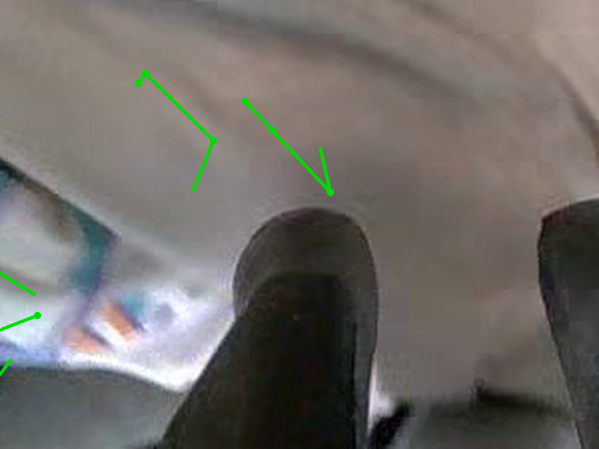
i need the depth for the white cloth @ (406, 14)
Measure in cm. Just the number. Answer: 14.4
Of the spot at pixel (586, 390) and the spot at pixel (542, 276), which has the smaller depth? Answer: spot at pixel (586, 390)
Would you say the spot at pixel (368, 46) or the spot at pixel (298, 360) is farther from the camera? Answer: spot at pixel (368, 46)
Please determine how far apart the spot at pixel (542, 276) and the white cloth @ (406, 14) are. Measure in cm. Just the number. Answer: 5.9
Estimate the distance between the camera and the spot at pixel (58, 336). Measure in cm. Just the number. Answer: 14.6
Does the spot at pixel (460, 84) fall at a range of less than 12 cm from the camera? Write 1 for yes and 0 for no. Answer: 0
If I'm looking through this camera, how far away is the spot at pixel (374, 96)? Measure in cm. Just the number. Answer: 14.3
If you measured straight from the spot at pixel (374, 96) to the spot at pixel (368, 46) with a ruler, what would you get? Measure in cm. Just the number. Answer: 0.9
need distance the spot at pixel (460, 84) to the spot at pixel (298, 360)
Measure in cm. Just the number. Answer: 9.3
